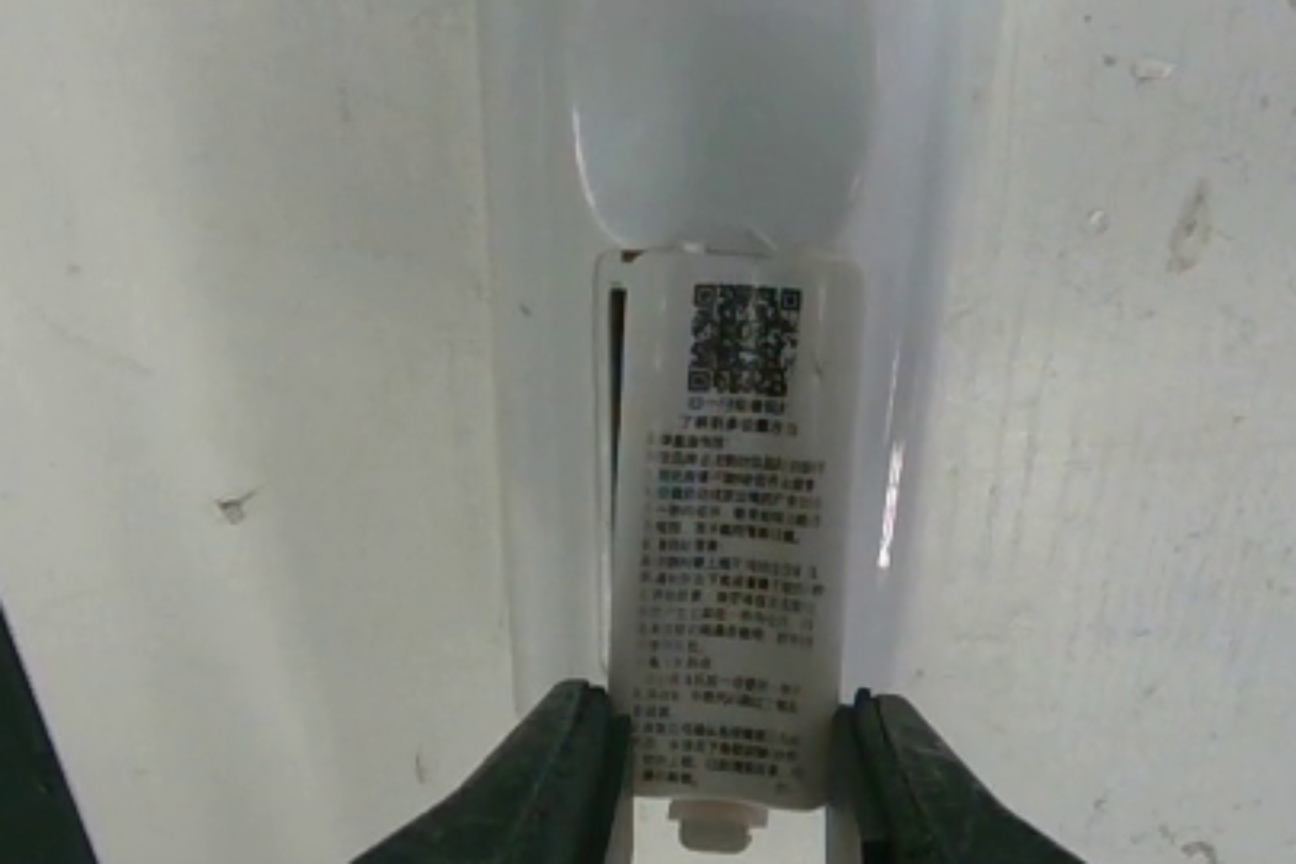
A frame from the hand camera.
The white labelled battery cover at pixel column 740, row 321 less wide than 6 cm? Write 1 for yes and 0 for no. 1
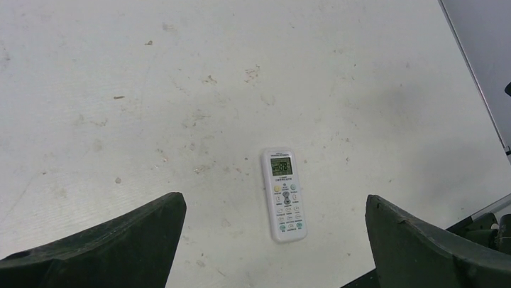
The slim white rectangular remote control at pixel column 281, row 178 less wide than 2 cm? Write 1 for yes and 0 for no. 0
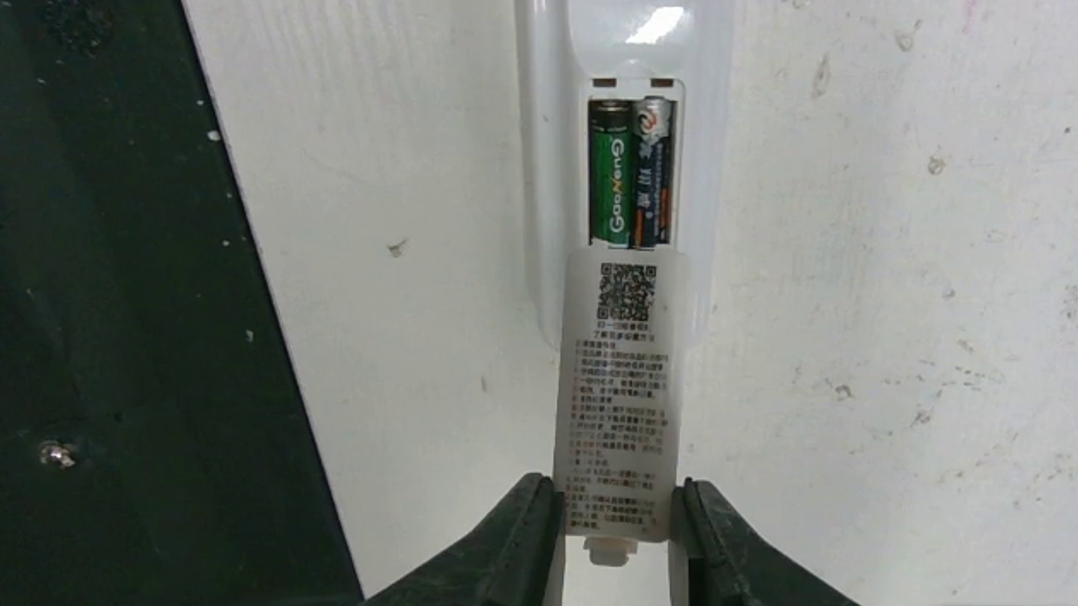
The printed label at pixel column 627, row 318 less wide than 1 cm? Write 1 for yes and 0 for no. 0
